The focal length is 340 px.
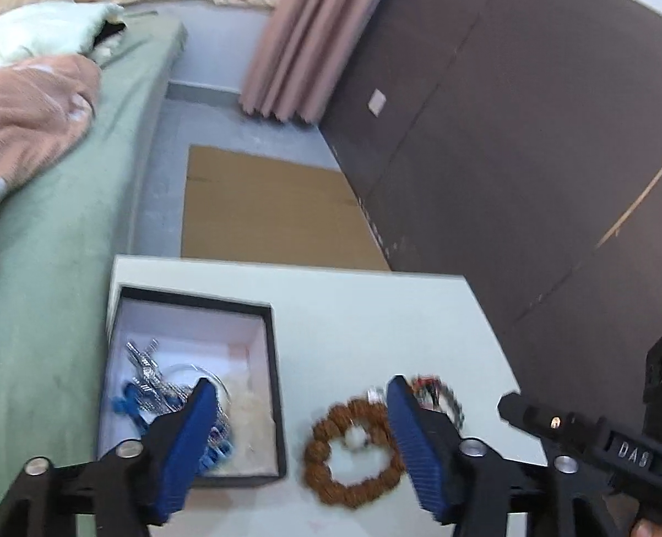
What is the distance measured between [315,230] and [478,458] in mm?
1104

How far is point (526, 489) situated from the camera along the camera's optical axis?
0.194 ft

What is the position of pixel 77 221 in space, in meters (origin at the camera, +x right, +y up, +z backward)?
(-0.250, 0.054, -0.268)

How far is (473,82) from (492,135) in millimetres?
204

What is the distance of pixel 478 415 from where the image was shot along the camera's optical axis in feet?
1.050

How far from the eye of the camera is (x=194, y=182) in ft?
3.503

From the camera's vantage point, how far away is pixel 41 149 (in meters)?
0.277

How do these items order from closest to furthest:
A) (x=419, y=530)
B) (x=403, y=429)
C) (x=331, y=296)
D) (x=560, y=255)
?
(x=403, y=429)
(x=419, y=530)
(x=331, y=296)
(x=560, y=255)

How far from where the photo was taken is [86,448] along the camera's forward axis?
15.8 cm

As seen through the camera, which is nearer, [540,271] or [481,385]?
[481,385]

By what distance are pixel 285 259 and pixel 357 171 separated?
62.3 cm

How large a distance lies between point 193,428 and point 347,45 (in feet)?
5.577

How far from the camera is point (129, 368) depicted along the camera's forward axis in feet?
0.667

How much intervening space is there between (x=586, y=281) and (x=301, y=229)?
0.866 metres

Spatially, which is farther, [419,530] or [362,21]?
[362,21]

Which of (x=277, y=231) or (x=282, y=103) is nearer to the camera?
(x=277, y=231)

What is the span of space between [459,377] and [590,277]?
1.622 feet

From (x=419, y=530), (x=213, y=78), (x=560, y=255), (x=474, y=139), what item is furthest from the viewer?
(x=213, y=78)

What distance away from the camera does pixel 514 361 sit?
0.727m

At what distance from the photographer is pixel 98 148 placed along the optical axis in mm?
353

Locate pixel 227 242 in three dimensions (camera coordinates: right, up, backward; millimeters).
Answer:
(-299, 79, -956)

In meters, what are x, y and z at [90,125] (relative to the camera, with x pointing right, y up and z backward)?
(-0.335, 0.217, -0.364)

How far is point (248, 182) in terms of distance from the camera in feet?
3.902
